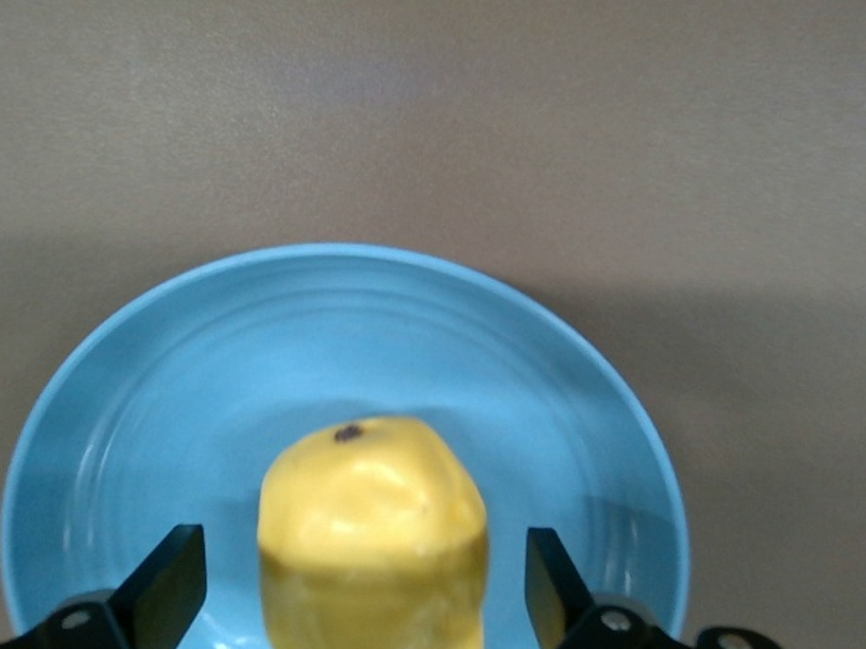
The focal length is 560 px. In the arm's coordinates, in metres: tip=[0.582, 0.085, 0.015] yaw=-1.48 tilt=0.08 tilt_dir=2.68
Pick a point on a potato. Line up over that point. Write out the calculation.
Potato: pixel (373, 545)
Going straight down, the gripper lands at: (371, 541)
Error right in the image ≈ 0.005 m
Error up in the image ≈ 0.019 m
Image right, in the arm's axes = (cos(yaw), sin(yaw)) = (cos(-1.48), sin(-1.48)) = (0.091, -0.996)
Image up, in the arm's axes = (-sin(yaw), cos(yaw)) = (0.996, 0.091)
Move = error right × image right + error up × image up = 0.005 × (0.091, -0.996) + 0.019 × (0.996, 0.091) = (0.019, -0.003) m
Target = tip + move = (0.582, 0.085) + (0.019, -0.003) = (0.601, 0.082) m
Length of the move = √(0.019² + (-0.003)²) = 0.019 m
Lined up before the move (within 0.02 m)? 0.019 < 0.02, so yes
